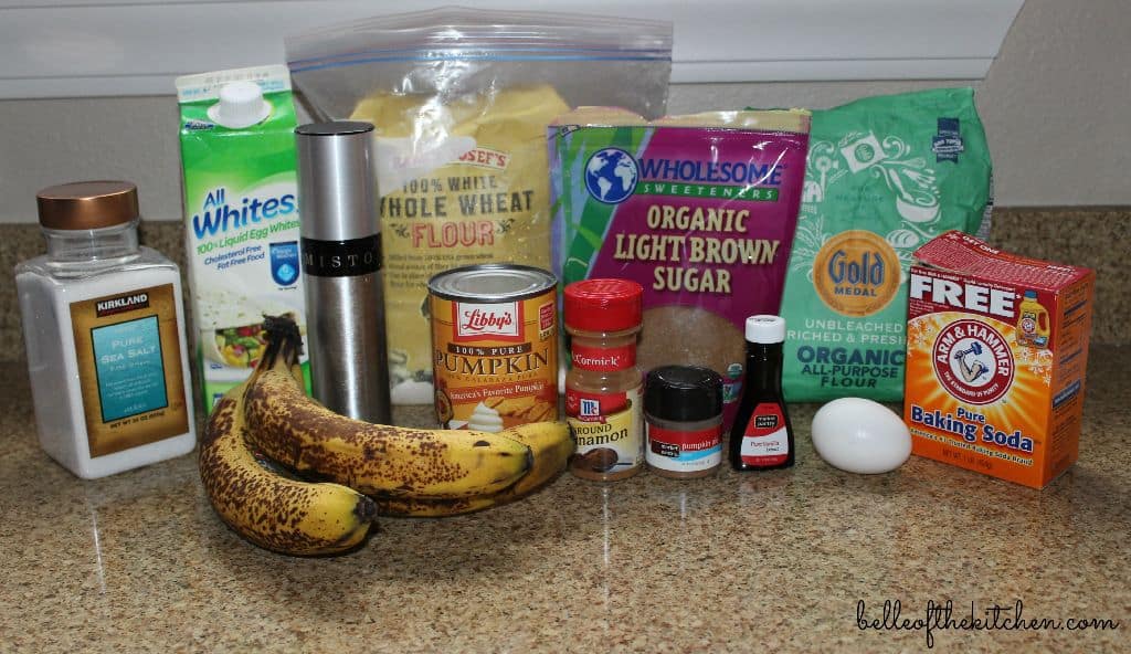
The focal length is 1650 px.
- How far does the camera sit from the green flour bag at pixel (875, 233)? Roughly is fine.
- 107 centimeters.
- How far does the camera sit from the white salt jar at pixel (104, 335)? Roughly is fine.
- 99 centimeters.
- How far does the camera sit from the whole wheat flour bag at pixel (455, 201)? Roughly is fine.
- 108 centimeters.
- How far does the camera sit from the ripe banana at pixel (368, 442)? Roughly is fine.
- 91 centimeters.
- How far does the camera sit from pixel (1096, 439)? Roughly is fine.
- 103 centimeters.
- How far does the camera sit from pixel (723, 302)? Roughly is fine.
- 105 centimeters.
